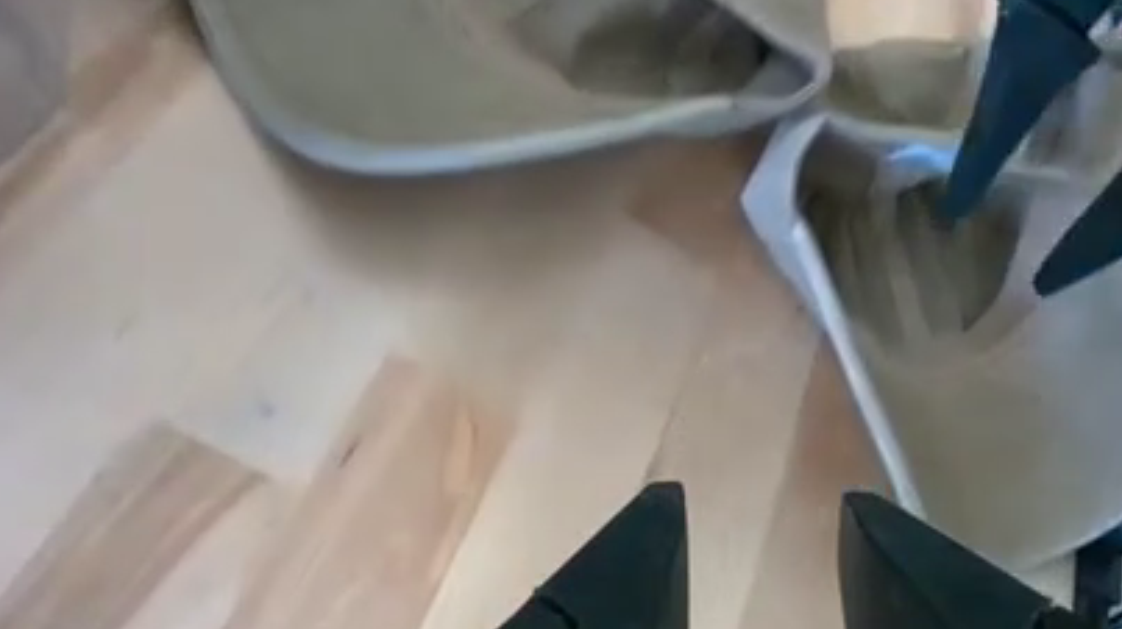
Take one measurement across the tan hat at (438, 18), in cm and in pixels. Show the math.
Real span ≈ 22.5 cm
Edge pixels: (199, 18), (825, 18)
Span in pixels = 825 − 199 = 626 px
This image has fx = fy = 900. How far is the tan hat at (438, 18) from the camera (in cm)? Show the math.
Distance = focal length × real span / span in pixels = 900 × 22.5 / 626 = 32.3 cm
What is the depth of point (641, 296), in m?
0.348
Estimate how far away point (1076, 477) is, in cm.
35.9
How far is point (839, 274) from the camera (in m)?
0.377
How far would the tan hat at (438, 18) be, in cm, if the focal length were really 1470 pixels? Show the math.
Distance = focal length × real span / span in pixels = 1470 × 22.5 / 626 = 52.8 cm
